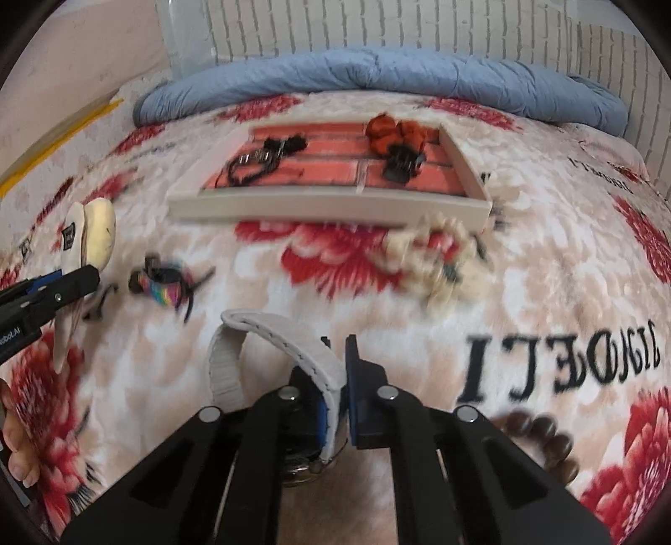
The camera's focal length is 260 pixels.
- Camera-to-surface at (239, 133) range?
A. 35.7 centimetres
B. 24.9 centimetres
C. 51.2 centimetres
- A. 35.7 centimetres
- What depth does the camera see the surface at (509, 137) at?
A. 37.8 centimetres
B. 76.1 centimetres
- A. 37.8 centimetres
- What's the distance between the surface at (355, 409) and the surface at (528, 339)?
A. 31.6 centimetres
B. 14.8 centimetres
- B. 14.8 centimetres
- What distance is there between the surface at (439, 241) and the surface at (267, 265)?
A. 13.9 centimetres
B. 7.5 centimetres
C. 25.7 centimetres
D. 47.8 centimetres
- A. 13.9 centimetres
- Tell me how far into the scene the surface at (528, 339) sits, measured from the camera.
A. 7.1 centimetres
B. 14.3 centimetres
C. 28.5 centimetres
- B. 14.3 centimetres
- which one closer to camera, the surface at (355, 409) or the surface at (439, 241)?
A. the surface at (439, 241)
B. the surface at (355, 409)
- B. the surface at (355, 409)
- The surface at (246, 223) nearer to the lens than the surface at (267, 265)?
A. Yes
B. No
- B. No
